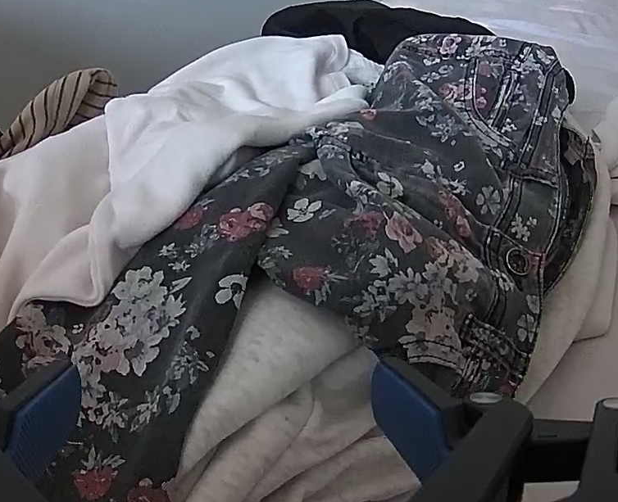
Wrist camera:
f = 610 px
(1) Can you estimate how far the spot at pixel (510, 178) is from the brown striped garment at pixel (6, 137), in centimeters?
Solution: approx 38.0 cm
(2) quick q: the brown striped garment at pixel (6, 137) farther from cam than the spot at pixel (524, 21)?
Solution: No
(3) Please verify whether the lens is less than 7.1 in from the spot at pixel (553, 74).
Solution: No
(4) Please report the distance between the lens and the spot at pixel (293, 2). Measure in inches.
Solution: Close to 83.1 in.
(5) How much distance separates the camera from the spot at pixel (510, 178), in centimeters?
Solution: Estimated at 38.3 cm.
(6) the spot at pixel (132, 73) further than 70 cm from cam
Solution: Yes
